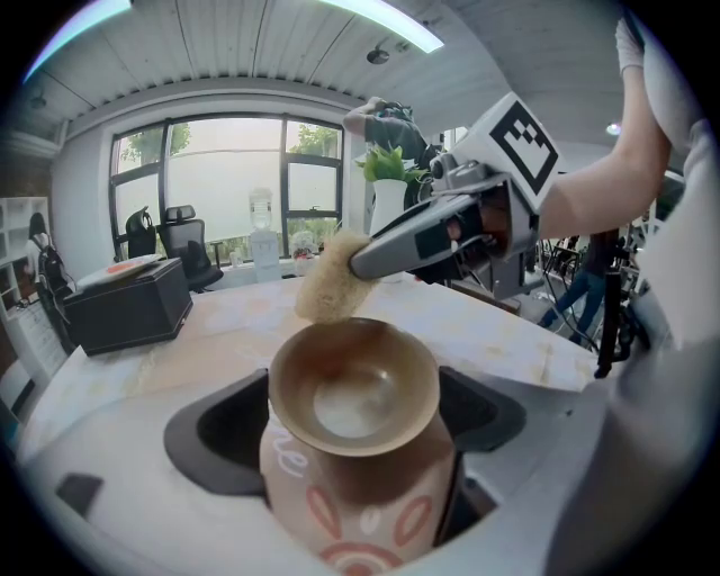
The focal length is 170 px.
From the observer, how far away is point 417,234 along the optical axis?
0.119 meters

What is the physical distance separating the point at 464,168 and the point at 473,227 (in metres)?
0.056

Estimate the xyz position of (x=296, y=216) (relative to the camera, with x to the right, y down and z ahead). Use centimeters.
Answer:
(-90.6, -107.3, 236.5)

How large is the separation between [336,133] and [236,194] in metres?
1.846

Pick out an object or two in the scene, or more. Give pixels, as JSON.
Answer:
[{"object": "bowl", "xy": [354, 388]}]

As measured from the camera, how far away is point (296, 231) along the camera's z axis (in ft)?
7.986

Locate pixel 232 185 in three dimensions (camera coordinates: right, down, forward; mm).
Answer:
(-1707, -1414, 1809)

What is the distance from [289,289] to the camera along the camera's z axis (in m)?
0.346

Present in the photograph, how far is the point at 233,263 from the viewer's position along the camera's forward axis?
194.5 cm

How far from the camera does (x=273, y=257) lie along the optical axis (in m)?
1.884

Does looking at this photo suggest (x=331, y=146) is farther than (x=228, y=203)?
Yes

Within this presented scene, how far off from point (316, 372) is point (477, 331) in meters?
0.240

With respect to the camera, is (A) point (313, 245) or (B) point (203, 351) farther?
(A) point (313, 245)

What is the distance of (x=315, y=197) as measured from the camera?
2415 millimetres

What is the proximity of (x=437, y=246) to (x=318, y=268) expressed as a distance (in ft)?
0.326

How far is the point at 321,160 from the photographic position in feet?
7.333

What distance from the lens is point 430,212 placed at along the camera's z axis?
0.120m

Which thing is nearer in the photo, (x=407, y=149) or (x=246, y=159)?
(x=407, y=149)
